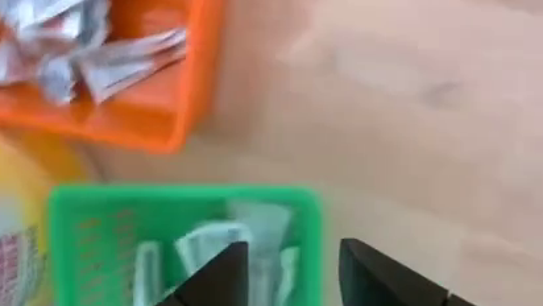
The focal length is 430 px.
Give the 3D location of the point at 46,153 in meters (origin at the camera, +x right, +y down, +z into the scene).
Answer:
(-0.106, 0.000, 0.197)

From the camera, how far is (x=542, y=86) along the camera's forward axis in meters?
0.182

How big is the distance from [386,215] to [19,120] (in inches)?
6.55

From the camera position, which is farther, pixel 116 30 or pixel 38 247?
pixel 116 30

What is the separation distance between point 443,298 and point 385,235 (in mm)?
132

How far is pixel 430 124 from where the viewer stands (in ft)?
0.635

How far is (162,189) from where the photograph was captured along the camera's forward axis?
16.7cm

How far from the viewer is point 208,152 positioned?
8.63 inches

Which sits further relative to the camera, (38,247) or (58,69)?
(58,69)

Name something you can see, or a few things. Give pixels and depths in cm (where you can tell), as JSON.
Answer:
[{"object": "orange tray", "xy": [53, 34], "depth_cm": 20.3}, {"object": "green tray", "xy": [177, 272]}]

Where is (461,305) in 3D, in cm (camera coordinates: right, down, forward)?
(3.1, 2.5, 7.0)

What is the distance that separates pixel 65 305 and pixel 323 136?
13.8 centimetres

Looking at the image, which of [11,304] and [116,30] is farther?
[116,30]

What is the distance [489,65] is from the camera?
7.36 inches

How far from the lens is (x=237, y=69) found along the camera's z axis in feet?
0.699

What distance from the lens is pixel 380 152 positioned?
0.199 m

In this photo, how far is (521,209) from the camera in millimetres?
187

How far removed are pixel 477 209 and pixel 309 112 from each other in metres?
0.086
